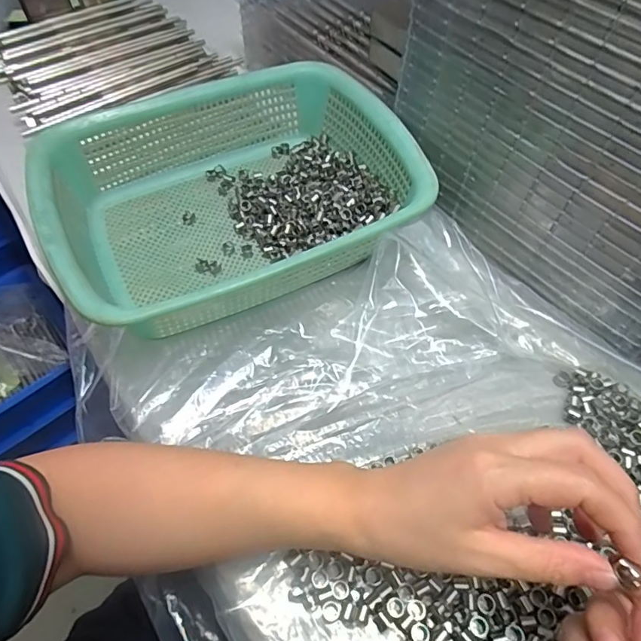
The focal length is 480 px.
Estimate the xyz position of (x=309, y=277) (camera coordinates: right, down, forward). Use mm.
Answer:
(-9, -36, 406)

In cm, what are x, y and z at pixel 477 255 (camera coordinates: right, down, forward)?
(12.6, -5.2, 39.0)

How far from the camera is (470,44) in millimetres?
336

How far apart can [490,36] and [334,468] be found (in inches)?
11.61

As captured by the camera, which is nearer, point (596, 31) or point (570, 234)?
point (596, 31)

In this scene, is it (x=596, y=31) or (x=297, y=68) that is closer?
(x=596, y=31)

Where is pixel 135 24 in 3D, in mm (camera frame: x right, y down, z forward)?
(-241, -387, 636)

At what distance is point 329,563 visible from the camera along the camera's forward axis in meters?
0.291

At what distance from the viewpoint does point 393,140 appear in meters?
0.424

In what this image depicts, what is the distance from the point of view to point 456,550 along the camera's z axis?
0.215 metres

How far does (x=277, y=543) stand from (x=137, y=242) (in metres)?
0.298

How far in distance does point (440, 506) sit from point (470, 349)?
0.589 ft

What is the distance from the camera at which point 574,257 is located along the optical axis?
35.5cm

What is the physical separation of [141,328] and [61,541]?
0.159m

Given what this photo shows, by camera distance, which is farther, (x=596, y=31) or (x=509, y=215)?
(x=509, y=215)

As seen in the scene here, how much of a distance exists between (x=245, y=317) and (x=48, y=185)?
0.598ft

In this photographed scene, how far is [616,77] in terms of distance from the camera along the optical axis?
0.273 metres

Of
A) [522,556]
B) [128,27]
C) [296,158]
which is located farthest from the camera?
[128,27]

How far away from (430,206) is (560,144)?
99 millimetres

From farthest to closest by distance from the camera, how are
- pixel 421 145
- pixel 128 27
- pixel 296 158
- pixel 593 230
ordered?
pixel 128 27
pixel 296 158
pixel 421 145
pixel 593 230

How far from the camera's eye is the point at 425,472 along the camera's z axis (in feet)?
0.759

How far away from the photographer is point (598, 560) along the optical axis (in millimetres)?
203

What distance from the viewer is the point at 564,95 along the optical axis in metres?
0.301
